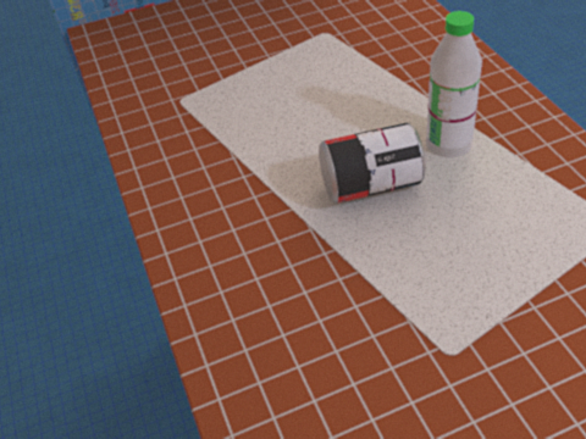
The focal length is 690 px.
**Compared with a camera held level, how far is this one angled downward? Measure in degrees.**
46°

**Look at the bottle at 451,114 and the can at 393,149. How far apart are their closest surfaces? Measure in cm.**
3.4 cm

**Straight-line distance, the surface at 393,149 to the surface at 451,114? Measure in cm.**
9.2 cm

